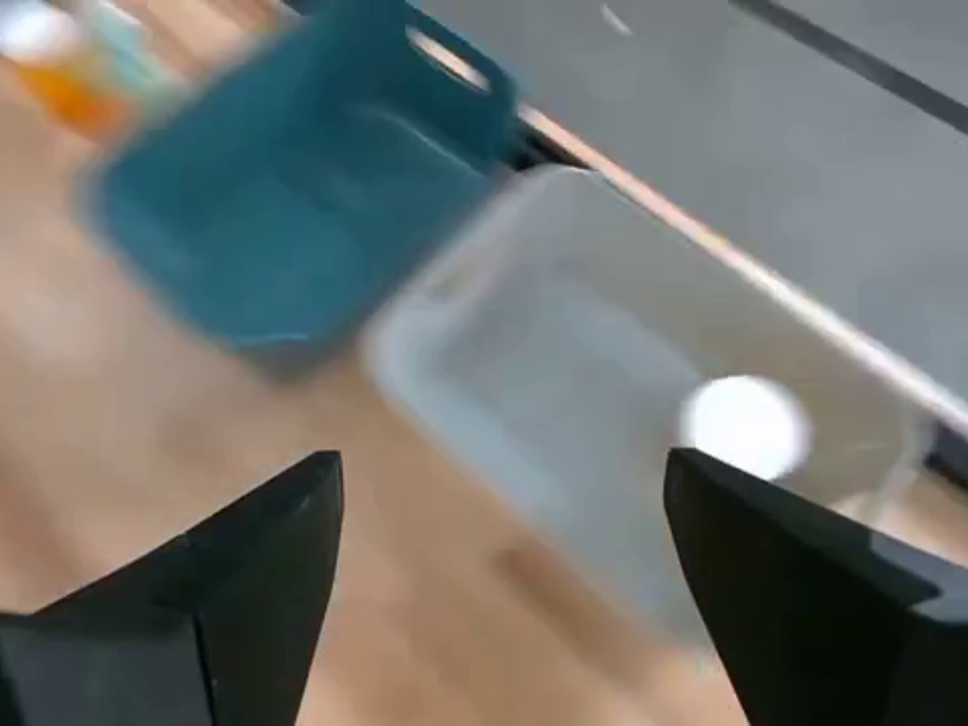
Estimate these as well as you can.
The correct sideways move for the gripper to line up with the medicine bottle near column 741, row 422 is to the right.
From the jaws, the white bin near column 640, row 436 is off to the right as seen in the photo.
